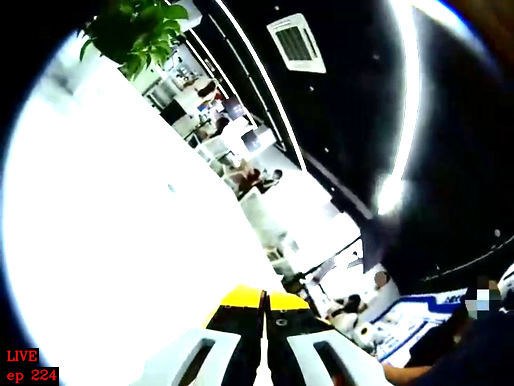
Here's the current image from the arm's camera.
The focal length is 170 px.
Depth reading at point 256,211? I'd say 1.27 m.
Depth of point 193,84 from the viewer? Roughly 1.79 m.
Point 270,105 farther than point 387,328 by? 2.65 m farther.
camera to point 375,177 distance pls Close to 2.80 m.
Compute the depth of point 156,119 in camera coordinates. Looks like 0.60 m.
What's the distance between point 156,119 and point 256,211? ~0.92 m
